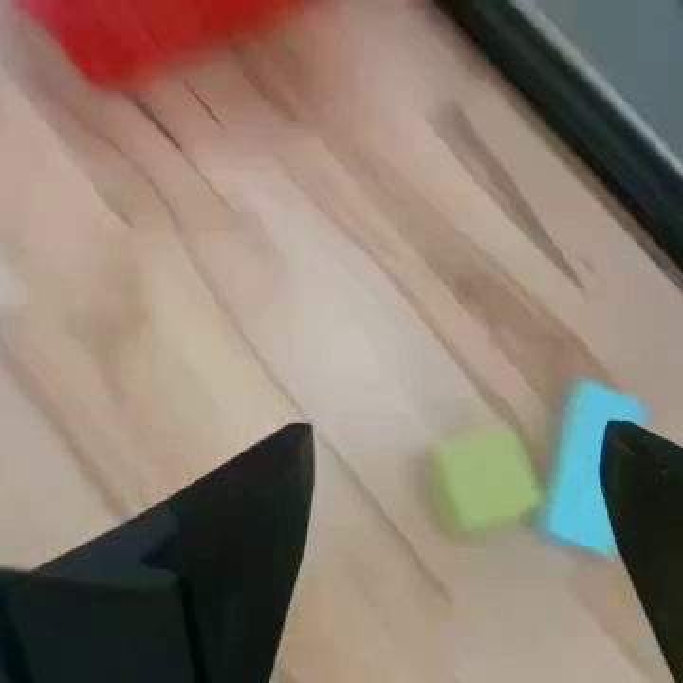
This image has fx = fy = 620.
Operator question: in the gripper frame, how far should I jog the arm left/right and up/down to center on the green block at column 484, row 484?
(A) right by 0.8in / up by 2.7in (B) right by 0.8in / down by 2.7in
B
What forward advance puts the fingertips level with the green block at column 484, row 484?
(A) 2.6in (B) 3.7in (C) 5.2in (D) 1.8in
B
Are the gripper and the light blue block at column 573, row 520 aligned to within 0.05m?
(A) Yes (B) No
B
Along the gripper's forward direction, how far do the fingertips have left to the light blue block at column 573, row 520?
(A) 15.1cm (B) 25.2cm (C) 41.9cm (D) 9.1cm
D
